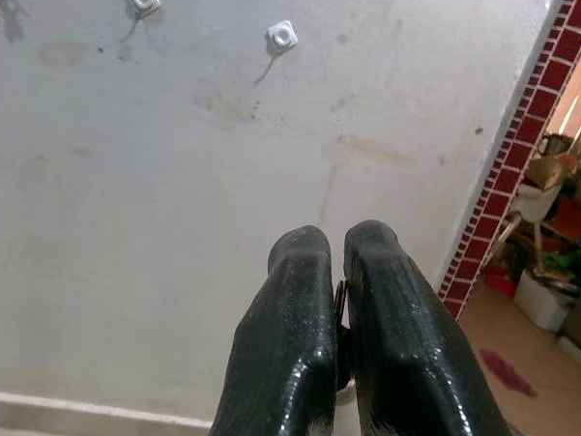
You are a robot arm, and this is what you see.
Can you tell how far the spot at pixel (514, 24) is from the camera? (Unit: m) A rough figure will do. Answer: 0.70 metres
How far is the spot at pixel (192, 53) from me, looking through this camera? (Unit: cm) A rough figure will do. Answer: 68 centimetres
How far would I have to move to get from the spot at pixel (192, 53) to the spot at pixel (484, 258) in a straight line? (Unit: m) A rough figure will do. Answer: 0.70 metres
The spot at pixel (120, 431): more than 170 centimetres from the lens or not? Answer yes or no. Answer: no
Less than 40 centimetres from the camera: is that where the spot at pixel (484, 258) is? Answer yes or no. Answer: no
